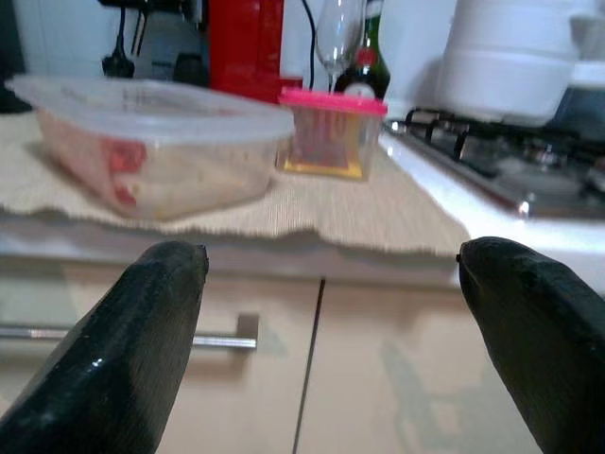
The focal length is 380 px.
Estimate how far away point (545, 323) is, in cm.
6.6
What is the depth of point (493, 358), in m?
0.087
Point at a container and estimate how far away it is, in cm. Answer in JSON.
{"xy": [152, 142], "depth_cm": 20.0}
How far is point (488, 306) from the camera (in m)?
0.088
